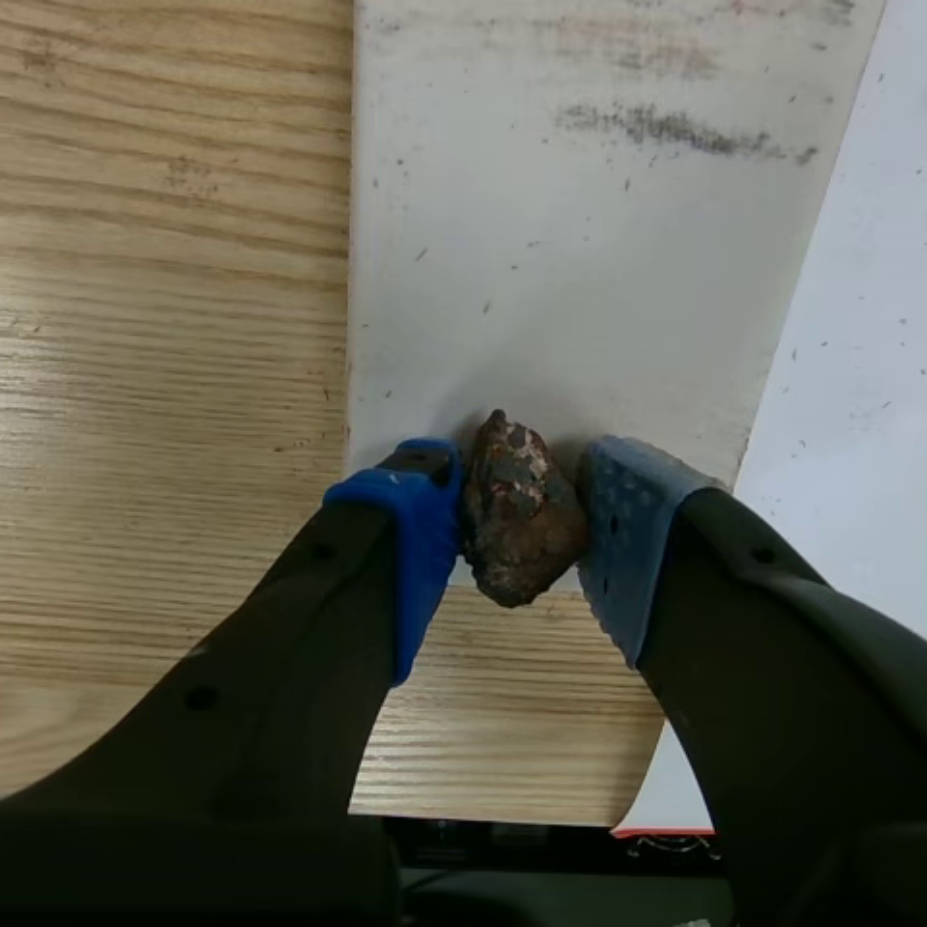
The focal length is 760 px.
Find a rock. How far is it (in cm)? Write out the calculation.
Pixel: (522, 516)
Edges: (462, 540), (563, 472)
Apparent size = √((563 − 462)² + (540 − 472)²) = 122 px
Physical size ≈ 2.1 cm
Distance = focal length × physical size / apparent size = 760 × 2.1 / 122 = 13.1 cm
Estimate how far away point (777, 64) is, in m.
0.089
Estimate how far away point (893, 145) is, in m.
0.105
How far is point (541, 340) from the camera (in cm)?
10.7
